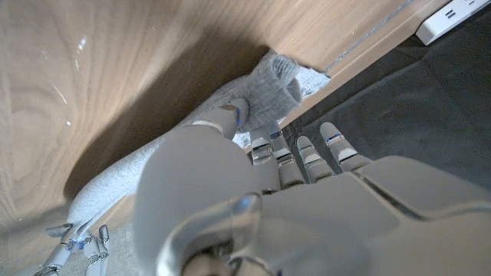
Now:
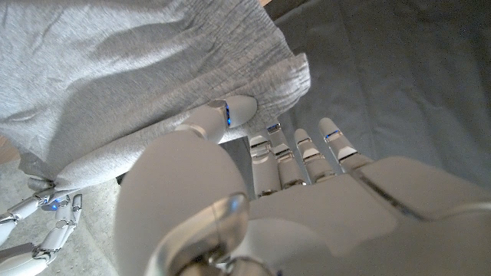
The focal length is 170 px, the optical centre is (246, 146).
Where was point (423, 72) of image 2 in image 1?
out of view
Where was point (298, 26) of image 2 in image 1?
[384, 95]
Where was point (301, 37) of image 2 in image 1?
[390, 104]
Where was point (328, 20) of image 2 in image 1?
[420, 86]
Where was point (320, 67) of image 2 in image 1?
[419, 129]
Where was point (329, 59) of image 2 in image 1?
[430, 120]
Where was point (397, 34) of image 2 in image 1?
out of view
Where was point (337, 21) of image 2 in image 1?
[433, 85]
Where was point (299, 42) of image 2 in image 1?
[388, 109]
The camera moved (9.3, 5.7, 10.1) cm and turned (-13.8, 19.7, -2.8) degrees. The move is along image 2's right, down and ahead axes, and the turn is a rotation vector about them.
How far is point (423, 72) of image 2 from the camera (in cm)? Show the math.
Match in image 1: out of view, so can't triangulate
Depth ≈ 44.1 cm
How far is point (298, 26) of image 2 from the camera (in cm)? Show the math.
Match in image 1: (384, 95)
Lens distortion: small, but non-square pixels can throw off triangulation
Depth ≈ 50.4 cm
